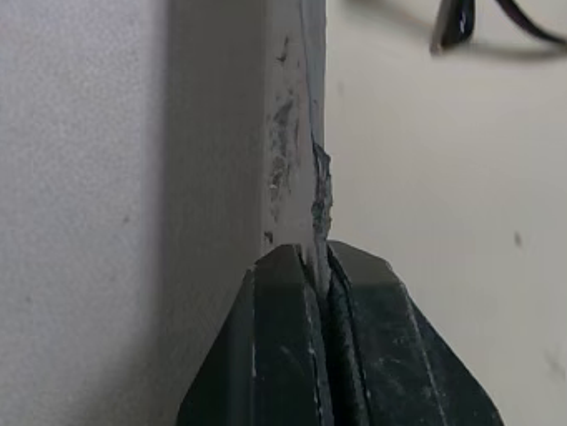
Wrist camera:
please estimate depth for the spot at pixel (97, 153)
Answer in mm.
117 mm
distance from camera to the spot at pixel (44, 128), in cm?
11.8 cm
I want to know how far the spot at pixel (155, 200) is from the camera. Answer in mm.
116 mm
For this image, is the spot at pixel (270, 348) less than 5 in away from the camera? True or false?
true
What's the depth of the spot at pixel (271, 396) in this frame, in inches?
2.6 in
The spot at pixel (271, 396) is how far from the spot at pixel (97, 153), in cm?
6.7 cm
